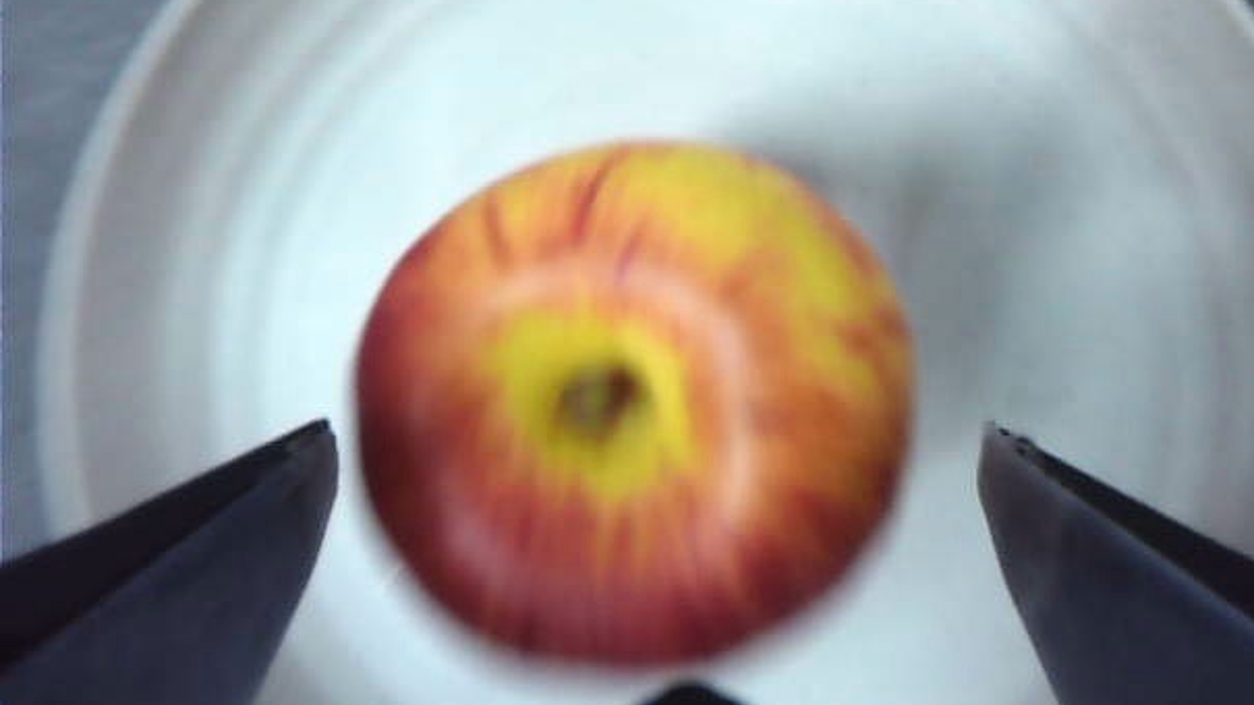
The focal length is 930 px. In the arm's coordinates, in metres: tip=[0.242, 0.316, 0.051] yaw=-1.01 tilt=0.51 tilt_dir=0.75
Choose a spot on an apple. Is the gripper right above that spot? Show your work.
Apple: pixel (633, 372)
Going straight down, the gripper lands at: (678, 447)
Offset right in the image ~ -0.001 m
Offset up in the image ~ 0.009 m
Image right, in the arm's axes = (cos(yaw), sin(yaw)) = (cos(-1.01), sin(-1.01)) = (0.532, -0.847)
Image up, in the arm's axes = (-sin(yaw), cos(yaw)) = (0.847, 0.532)
Move = offset right * image right + offset up * image up = -0.001 * (0.532, -0.847) + 0.009 * (0.847, 0.532) = (0.007, 0.006) m
Target = tip + move = (0.242, 0.316) + (0.007, 0.006) = (0.249, 0.322) m
Length of the move = sqrt(0.007**2 + 0.006**2) = 0.009 m
Lined up (within 0.02 m)? 0.009 < 0.02, so yes
